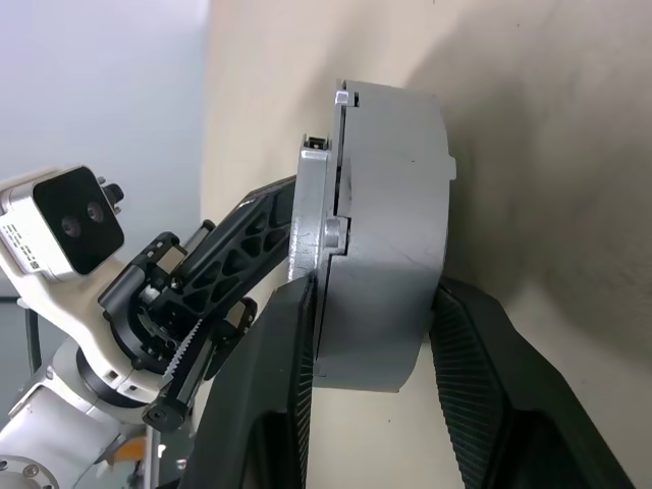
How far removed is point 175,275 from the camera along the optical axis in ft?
0.53

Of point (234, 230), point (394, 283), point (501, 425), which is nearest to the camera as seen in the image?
point (501, 425)

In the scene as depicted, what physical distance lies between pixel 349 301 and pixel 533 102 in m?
0.07

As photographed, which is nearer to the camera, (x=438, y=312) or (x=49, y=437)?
(x=438, y=312)

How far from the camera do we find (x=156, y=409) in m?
0.14

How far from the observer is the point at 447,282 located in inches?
3.38

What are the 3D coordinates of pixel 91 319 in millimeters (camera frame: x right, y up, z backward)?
(-92, -29, -160)

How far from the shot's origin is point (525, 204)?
10.3 cm

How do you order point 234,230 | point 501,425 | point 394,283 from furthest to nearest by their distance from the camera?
1. point 234,230
2. point 394,283
3. point 501,425

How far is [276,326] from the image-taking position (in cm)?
7.2

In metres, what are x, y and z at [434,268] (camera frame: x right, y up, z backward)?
(0.023, -0.004, -0.083)

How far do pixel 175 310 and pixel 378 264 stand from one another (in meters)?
0.11

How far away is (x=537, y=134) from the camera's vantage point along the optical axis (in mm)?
100

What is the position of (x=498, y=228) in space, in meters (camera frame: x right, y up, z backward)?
(0.048, 0.005, -0.110)

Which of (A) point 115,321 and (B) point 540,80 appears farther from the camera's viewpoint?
(A) point 115,321

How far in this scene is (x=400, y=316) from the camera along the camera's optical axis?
8.7 cm

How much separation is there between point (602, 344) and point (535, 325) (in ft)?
0.05

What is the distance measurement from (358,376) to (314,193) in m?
0.04

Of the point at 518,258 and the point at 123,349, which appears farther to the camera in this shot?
the point at 123,349

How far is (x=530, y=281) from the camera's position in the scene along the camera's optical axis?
0.332 ft

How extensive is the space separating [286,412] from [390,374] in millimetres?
44

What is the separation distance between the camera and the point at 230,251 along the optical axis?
15.8 centimetres

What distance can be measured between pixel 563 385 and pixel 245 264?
0.396 ft
